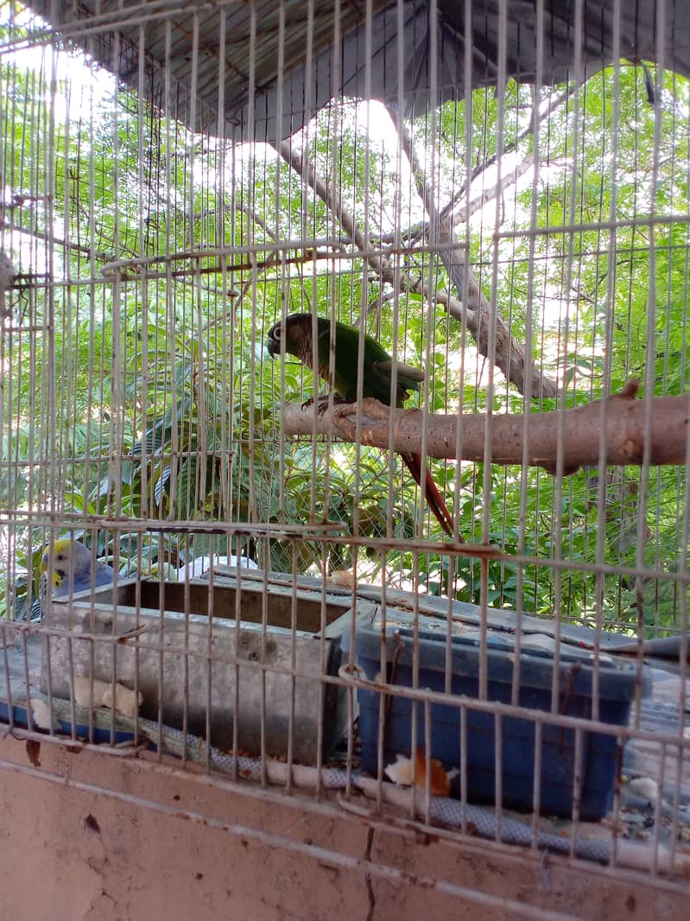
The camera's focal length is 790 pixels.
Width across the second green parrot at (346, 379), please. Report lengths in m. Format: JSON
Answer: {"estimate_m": 0.057}
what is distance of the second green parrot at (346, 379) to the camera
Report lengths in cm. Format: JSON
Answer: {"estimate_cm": 71.7}
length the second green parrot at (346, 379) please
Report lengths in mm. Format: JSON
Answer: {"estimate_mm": 241}
